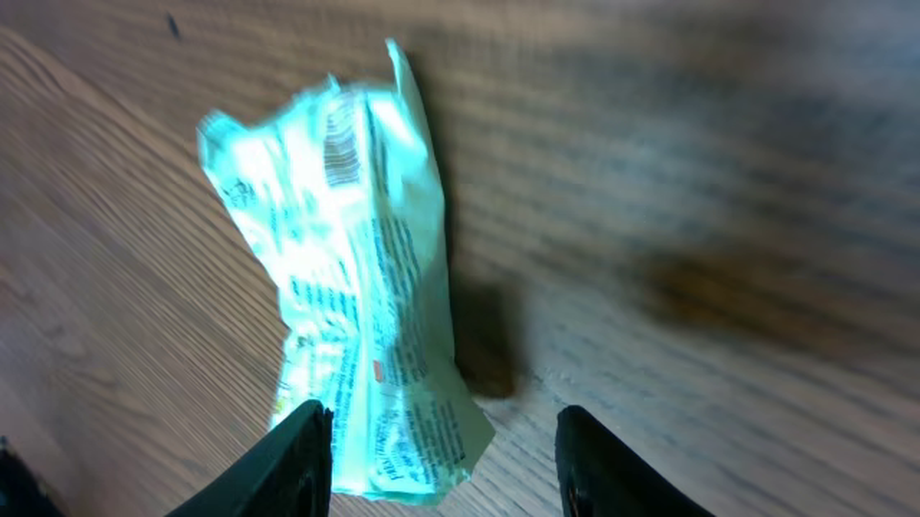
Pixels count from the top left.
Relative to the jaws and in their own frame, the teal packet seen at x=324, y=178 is 3.4 cm to the left, 4.0 cm up and 4.4 cm forward.
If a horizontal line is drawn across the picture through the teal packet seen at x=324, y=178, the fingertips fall below it.
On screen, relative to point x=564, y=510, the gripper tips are higher.
